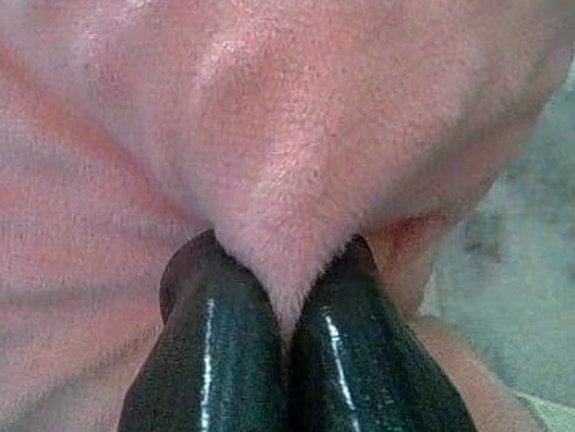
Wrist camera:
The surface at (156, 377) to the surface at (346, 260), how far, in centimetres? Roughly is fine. 3 cm
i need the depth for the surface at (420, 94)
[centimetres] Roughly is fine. Close to 8 cm.
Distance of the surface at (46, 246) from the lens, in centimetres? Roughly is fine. The surface at (46, 246) sits about 11 cm away.
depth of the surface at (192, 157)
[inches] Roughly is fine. That's 3 in.
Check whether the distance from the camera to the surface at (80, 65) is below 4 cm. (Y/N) N
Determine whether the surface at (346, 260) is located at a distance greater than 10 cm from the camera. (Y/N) N
